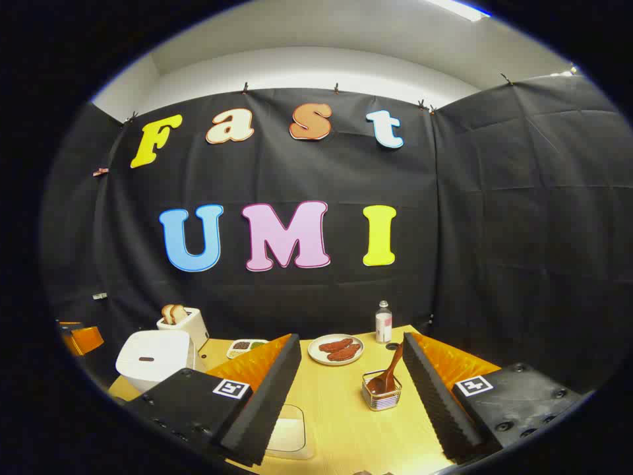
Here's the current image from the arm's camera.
nearer item, the spot at (285, 266) vs the spot at (343, 359) = the spot at (343, 359)
camera-to-spot at (428, 167) distance = 105.8 cm
deeper object, the spot at (416, 167) vs the spot at (289, 205) = the spot at (416, 167)
depth of the spot at (311, 371) = 54.5 cm
measured depth of the spot at (481, 136) = 72.2 cm
the spot at (416, 167) / the spot at (285, 266) distance = 92.5 cm
true distance the spot at (428, 167) to the spot at (481, 136) = 40.9 cm
distance from the spot at (311, 371) to the spot at (343, 359) = 12.2 cm
